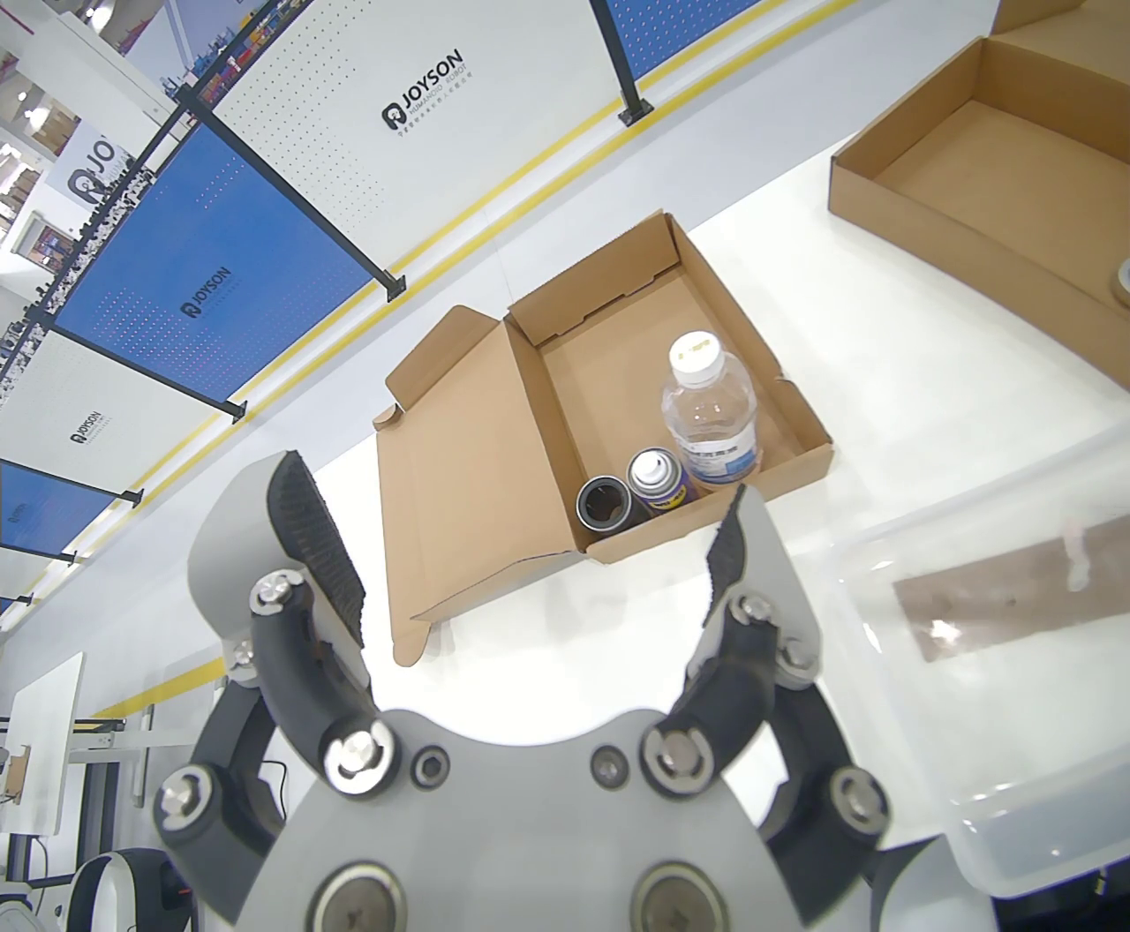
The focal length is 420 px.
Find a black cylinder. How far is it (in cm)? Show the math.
Pixel: (606, 503)
Opposite edges: (585, 483), (626, 529)
Size in pixels = sqrt((626 - 585)^2 + (529 - 483)^2) = 62 px
Real size: about 5.4 cm
Distance from the camera = focal length * real size / size in pixels = 420 * 5.4 / 62 = 36.6 cm
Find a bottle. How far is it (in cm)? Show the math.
Pixel: (708, 393)
Opposite edges: (662, 409), (755, 406)
Size in pixels = sqrt((755 - 662)^2 + (409 - 406)^2) = 93 px
Real size: about 6.1 cm
Distance from the camera = focal length * real size / size in pixels = 420 * 6.1 / 93 = 27.5 cm
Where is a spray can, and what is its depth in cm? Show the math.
Pixel: (657, 477)
Opposite edges: (634, 493), (682, 467)
Size in pixels = sqrt((682 - 634)^2 + (493 - 467)^2) = 55 px
Real size: about 4.2 cm
Distance from the camera = focal length * real size / size in pixels = 420 * 4.2 / 55 = 32.1 cm
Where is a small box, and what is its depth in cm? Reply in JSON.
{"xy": [535, 402], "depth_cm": 46.6}
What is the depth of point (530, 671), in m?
0.430
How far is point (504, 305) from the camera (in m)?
1.886
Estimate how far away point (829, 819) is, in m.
0.062
